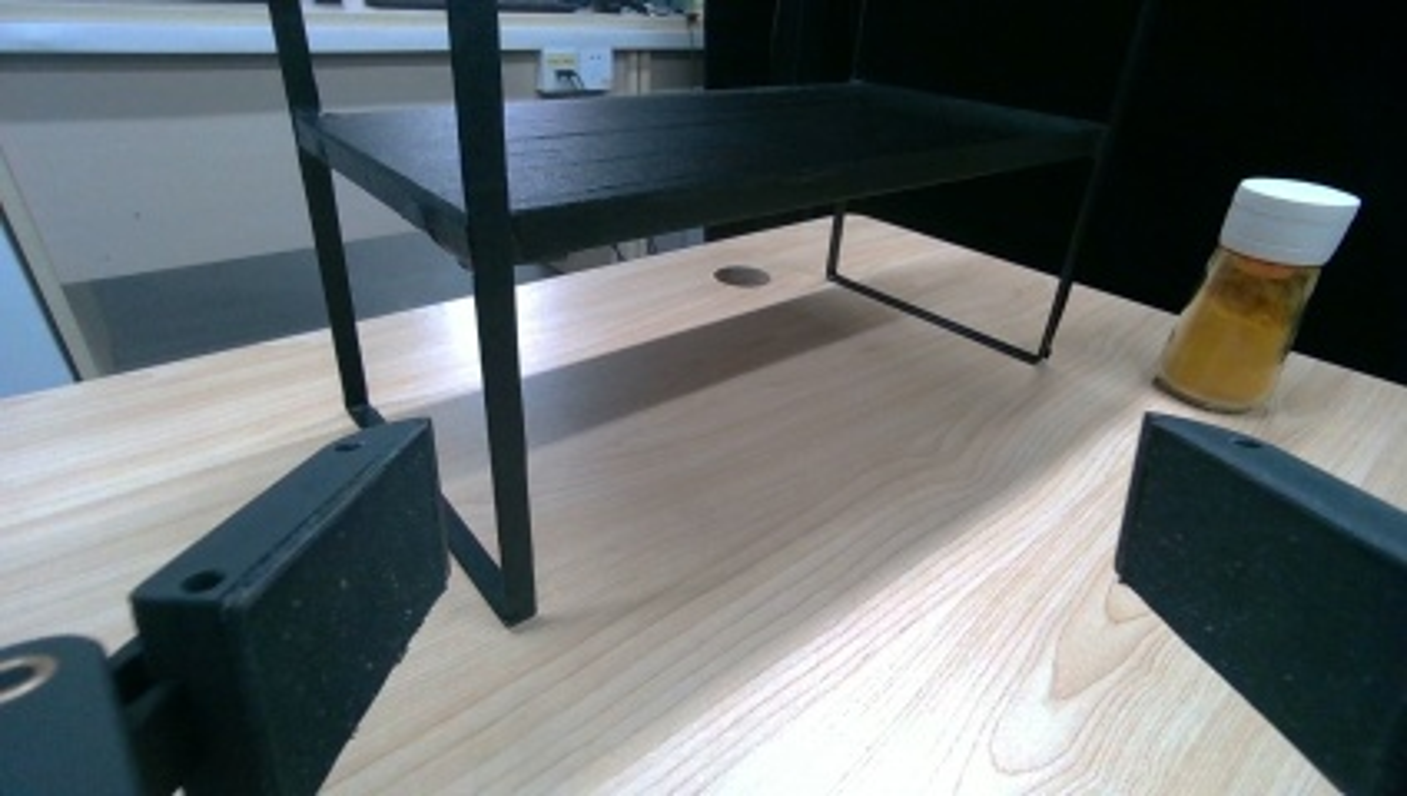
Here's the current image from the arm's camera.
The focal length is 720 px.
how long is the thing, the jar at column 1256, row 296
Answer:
6.6 inches.
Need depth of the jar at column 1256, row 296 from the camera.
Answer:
19.8 inches.
